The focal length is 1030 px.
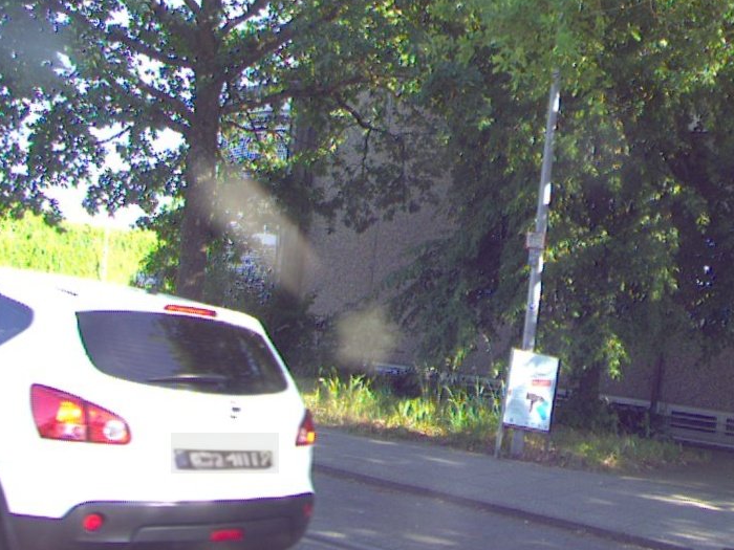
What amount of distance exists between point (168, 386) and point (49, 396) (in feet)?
1.62

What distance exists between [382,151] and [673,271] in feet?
31.3

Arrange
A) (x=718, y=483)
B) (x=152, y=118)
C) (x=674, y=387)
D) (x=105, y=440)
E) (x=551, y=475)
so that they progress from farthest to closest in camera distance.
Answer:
(x=674, y=387)
(x=152, y=118)
(x=718, y=483)
(x=551, y=475)
(x=105, y=440)

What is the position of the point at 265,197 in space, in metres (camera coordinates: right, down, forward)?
(-2.17, -1.62, 23.43)

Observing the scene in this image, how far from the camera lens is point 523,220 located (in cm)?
1400

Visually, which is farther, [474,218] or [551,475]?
[474,218]

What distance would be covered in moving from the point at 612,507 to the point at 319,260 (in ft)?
55.5

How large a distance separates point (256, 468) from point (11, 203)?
1644cm

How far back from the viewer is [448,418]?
1376 cm

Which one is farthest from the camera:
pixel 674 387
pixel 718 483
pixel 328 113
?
pixel 328 113

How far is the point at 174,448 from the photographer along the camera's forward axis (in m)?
4.55

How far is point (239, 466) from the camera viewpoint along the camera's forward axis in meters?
4.61

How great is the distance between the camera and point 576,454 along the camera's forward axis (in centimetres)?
1208

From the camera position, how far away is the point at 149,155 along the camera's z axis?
784 inches

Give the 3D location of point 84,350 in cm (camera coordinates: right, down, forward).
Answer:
(-121, 32, 468)

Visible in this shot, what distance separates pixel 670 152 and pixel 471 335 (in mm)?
3836

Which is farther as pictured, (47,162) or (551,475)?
(47,162)

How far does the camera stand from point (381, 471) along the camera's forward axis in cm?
1023

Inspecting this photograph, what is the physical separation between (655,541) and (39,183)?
17541 mm

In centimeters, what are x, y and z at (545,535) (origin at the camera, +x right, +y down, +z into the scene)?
(148, 208, 834)

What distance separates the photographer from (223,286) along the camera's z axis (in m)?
18.7

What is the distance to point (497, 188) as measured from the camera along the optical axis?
14436 mm

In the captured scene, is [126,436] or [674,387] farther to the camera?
[674,387]
